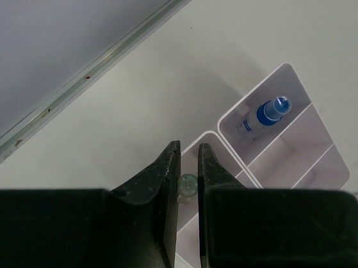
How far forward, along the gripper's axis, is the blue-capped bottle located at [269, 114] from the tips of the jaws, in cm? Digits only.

7.4

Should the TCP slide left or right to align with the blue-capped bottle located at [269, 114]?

right

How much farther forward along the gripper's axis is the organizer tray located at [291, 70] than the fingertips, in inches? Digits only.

4.2

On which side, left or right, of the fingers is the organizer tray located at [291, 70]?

right

